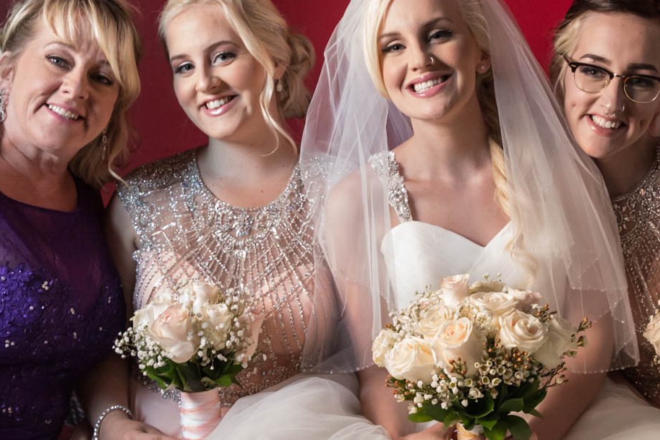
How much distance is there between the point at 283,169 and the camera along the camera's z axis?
285 cm

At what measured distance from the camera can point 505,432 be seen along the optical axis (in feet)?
6.57

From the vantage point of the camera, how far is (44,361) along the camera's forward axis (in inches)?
96.2

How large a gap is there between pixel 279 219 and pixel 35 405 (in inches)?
33.6

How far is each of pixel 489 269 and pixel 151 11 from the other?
190 cm

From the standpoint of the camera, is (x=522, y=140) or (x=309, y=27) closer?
(x=522, y=140)

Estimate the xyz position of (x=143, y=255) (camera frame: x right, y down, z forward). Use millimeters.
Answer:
(-550, 105, 2724)

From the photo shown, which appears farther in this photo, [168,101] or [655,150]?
[168,101]

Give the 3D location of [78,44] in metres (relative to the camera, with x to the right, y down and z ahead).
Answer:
(-0.70, -0.49, 2.59)

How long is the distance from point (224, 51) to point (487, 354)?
1308 mm

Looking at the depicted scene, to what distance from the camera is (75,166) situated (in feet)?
9.25

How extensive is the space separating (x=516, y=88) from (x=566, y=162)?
0.24 m

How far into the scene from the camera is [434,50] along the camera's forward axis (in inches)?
97.3

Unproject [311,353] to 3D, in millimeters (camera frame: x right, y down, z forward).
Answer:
(-52, 390, 2673)

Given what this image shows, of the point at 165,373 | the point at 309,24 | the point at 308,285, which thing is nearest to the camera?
the point at 165,373

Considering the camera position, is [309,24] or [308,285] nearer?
[308,285]

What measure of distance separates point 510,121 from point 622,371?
86 centimetres

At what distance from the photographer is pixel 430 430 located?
2201mm

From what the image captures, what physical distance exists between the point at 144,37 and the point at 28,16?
48.4 inches

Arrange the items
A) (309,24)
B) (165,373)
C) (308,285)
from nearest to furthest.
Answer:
(165,373) < (308,285) < (309,24)

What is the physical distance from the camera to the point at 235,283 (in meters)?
2.68

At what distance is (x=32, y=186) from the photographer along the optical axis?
8.37ft

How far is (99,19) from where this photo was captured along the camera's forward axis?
8.56 feet
